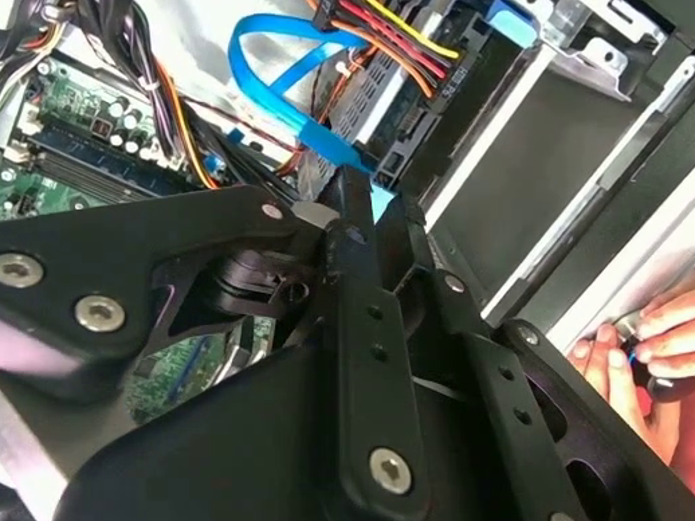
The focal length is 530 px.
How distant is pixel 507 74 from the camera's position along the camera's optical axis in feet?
0.611

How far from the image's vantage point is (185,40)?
309mm

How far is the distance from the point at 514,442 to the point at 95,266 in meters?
0.067

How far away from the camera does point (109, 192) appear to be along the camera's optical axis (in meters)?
0.326

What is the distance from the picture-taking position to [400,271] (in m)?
0.135

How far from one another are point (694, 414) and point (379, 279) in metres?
0.602

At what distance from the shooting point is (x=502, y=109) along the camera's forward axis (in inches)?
7.50

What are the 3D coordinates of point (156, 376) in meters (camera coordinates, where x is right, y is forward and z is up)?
(-0.147, 0.410, -0.089)

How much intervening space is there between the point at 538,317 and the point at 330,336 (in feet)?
0.491

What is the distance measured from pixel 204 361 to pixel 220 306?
0.973 feet

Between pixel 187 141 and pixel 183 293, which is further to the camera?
pixel 187 141

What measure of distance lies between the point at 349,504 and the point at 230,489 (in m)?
0.014

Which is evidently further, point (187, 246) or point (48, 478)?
point (187, 246)

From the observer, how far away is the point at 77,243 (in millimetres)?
78

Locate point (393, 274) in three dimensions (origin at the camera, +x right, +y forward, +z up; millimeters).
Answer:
(12, 136, -3)

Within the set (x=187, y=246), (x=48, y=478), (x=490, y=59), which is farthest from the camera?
(x=490, y=59)

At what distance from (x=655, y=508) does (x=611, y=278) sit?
1.267 ft

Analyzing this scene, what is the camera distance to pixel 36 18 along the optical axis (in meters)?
0.250

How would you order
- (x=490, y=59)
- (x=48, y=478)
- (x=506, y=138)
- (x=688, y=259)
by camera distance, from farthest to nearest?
(x=688, y=259) → (x=506, y=138) → (x=490, y=59) → (x=48, y=478)

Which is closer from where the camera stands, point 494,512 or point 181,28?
point 494,512

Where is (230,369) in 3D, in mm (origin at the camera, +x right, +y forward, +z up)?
(-72, 325, -66)

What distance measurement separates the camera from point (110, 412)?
70mm

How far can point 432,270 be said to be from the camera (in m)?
0.131
